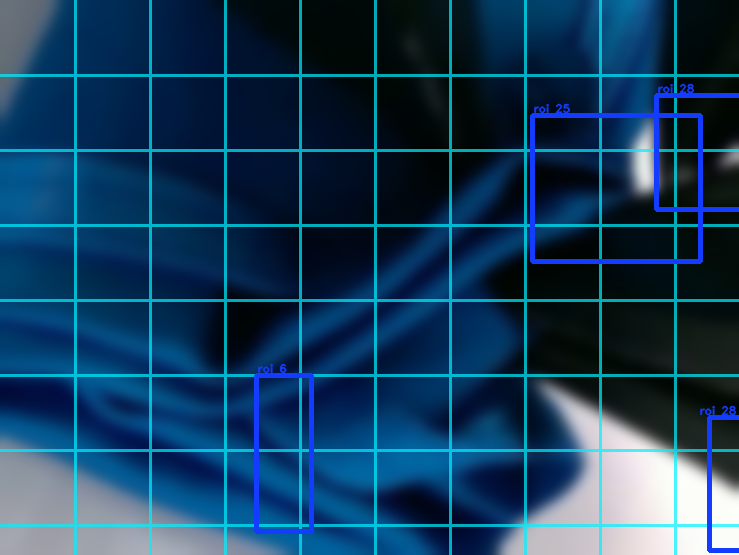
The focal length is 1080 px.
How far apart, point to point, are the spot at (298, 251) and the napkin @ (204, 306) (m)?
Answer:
Around 0.012 meters, point to point.
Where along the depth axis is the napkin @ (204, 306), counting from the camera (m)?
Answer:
0.106 meters or so.
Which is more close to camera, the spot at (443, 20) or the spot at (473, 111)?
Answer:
The closer one is the spot at (443, 20).
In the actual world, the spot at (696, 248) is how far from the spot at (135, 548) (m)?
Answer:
0.066 meters or so.
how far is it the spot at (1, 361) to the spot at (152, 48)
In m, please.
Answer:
~0.035 meters
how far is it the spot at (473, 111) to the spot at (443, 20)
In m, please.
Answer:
Approximately 0.025 meters.
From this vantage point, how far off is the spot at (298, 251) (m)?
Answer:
It's 0.114 meters away.
